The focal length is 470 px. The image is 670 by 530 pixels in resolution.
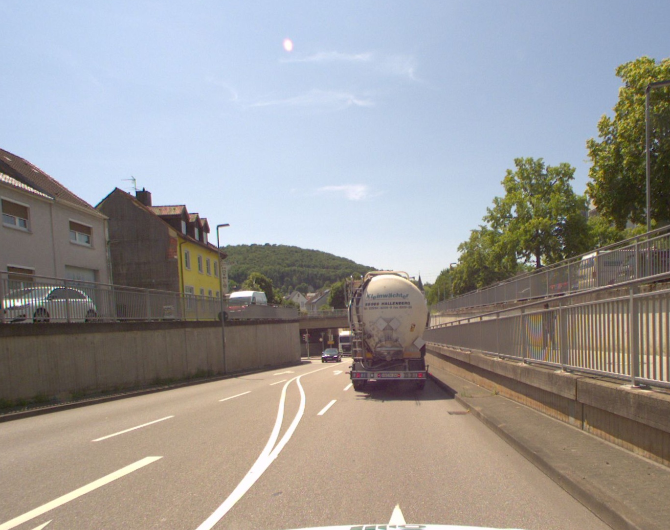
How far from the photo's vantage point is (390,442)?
7133mm

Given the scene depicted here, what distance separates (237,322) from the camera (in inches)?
1200

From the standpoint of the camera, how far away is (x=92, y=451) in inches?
284

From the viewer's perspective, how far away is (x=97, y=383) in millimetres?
16077

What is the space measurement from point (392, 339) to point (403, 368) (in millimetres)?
1118

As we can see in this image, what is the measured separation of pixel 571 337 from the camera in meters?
7.40

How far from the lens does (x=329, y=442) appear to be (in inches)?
289

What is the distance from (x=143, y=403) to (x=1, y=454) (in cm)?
666

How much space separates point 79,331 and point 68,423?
5679mm

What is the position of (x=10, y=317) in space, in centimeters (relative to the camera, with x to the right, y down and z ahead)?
(-935, 160, 1478)

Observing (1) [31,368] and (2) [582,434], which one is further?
(1) [31,368]

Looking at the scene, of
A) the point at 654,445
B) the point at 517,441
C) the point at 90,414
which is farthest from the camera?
the point at 90,414

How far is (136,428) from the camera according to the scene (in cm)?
915

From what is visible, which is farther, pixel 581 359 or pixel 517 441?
pixel 581 359

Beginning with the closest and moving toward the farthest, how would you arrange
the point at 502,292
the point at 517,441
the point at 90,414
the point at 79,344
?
1. the point at 517,441
2. the point at 90,414
3. the point at 79,344
4. the point at 502,292

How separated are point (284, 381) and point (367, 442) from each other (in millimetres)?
14771

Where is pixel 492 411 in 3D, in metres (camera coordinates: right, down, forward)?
(3.26, 2.93, 9.13)

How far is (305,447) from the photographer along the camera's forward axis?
699 centimetres

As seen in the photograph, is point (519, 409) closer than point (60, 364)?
Yes

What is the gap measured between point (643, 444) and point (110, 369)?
54.1 ft

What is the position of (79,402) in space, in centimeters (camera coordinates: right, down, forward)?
(-704, 380, 1355)

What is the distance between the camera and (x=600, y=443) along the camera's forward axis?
568 centimetres

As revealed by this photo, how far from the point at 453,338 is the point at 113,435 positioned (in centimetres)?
1648
